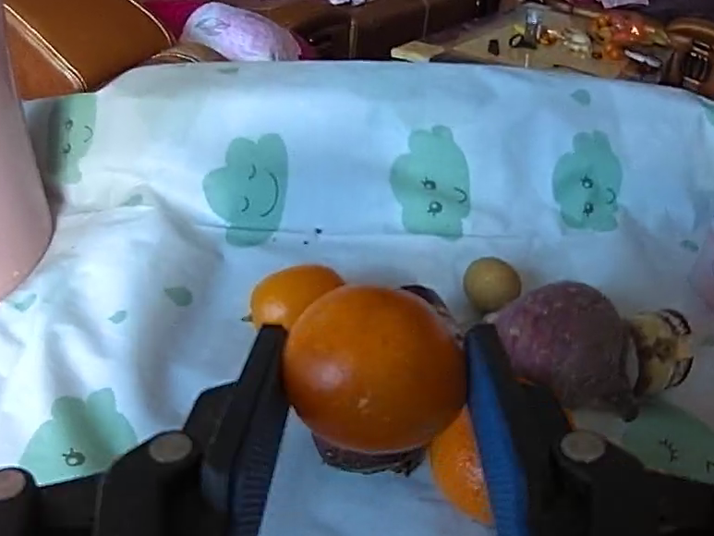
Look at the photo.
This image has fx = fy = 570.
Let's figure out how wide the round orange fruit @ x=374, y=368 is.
My estimate is 3.5 cm.
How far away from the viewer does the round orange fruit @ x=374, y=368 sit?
9.9 cm.
